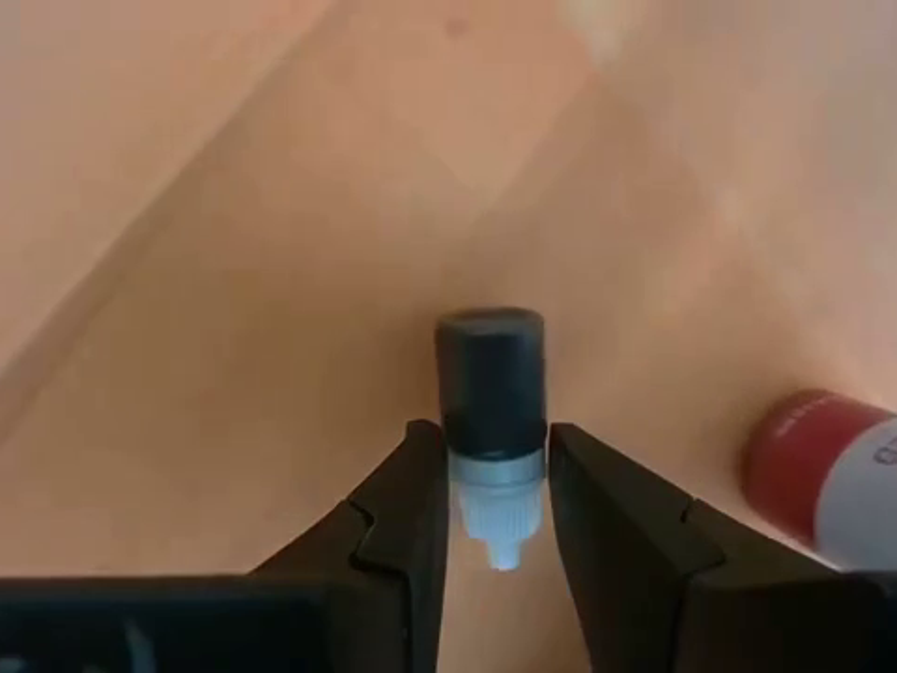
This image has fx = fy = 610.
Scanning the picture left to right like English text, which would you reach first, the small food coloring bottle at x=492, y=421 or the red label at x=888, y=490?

The small food coloring bottle.

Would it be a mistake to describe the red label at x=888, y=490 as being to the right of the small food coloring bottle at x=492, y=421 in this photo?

No.

